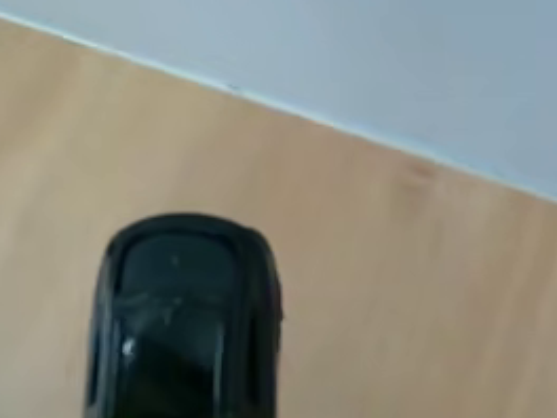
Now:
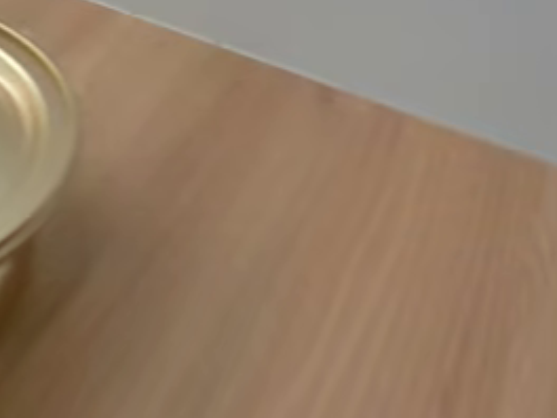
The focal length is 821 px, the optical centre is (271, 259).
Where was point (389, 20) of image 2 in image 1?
[510, 72]
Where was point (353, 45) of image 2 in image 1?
[451, 106]
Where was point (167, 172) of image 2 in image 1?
hidden
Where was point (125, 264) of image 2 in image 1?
out of view
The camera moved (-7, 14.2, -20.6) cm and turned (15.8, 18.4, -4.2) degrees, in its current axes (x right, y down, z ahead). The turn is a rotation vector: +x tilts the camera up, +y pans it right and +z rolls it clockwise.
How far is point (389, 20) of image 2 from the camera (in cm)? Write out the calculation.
In image 1: (510, 72)
Lens distortion: small
Corrected for the turn = (510, 72) rotated by (-15.8, -18.4, 4.2) degrees = (240, 313)
Shift in y = 313 − 20 = 293 px
Pixels from centre = 313 − 259 = 54 px
Depth = (focal length × move down − pixels from centre × move ahead) / shift = (821 × 14.2 − 54 × (-20.6)) / 293 = (11658.2 − (-1112.4)) / 293 = 12770.6 / 293 = 43.6 cm
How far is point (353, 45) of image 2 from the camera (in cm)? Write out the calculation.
In image 1: (451, 106)
Lens distortion: small
Corrected for the turn = (451, 106) rotated by (-15.8, -18.4, 4.2) degrees = (184, 340)
Shift in y = 340 − 45 = 295 px
Pixels from centre = 340 − 259 = 81 px
Depth = (focal length × move down − pixels from centre × move ahead) / shift = (821 × 14.2 − 81 × (-20.6)) / 295 = (11658.2 − (-1668.6)) / 295 = 13326.8 / 295 = 45.2 cm
